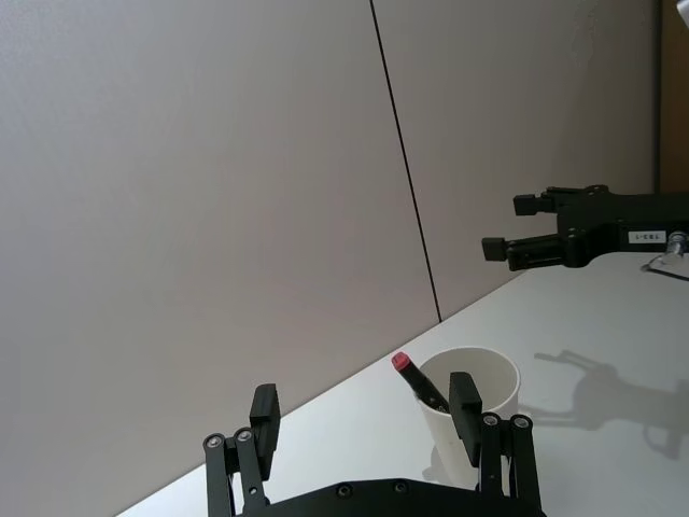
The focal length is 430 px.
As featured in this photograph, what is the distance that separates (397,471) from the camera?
1.415ft

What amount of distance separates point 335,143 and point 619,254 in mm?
531

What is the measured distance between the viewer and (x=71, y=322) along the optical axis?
409mm

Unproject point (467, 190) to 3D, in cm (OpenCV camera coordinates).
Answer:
(17.7, -9.0, 61.9)

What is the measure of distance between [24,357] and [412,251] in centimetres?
45.4

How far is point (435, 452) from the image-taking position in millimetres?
440

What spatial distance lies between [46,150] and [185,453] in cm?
36.0

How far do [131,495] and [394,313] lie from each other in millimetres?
386

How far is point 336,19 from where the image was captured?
473 mm

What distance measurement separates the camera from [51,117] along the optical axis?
14.39 inches

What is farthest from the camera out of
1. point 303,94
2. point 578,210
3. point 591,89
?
point 591,89

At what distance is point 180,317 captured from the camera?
0.461 m

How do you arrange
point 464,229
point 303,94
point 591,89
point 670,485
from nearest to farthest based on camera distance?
point 670,485
point 303,94
point 464,229
point 591,89

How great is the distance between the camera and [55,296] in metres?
0.397

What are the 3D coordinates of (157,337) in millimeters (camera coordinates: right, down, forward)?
(-203, 92, 453)

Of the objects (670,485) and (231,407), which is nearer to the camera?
(670,485)

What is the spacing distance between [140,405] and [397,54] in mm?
504

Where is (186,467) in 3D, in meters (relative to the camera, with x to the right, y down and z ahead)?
(-0.190, 0.257, 0.501)

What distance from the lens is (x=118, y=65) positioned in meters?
0.383

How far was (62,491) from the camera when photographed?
1.434 ft

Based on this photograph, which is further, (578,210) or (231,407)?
(231,407)

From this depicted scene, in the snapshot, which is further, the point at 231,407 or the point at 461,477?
the point at 231,407

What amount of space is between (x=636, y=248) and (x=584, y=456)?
0.218 metres
